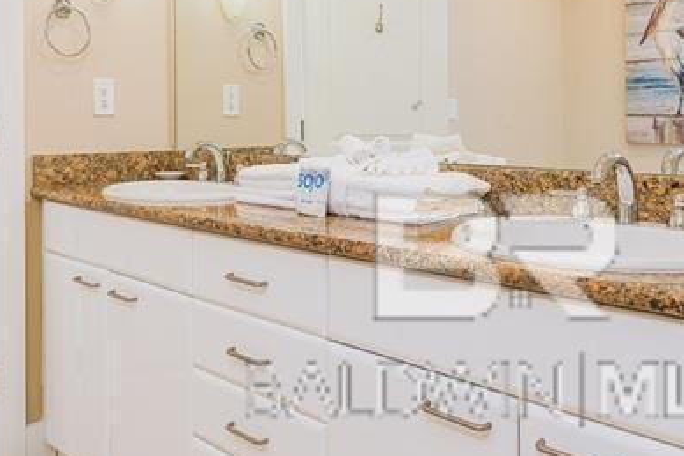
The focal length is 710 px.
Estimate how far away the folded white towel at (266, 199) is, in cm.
163.3
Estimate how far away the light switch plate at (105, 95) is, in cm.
224.6
